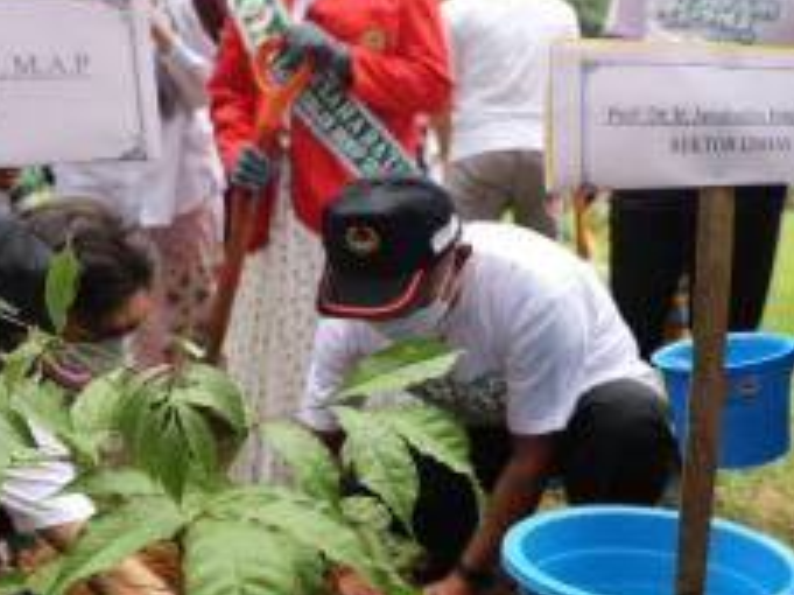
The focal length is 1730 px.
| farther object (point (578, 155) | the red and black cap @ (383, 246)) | The red and black cap @ (383, 246) |
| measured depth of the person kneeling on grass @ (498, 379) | 2.59 m |
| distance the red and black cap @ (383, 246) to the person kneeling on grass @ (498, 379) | 0.37 m |
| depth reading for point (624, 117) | 1.64 m |
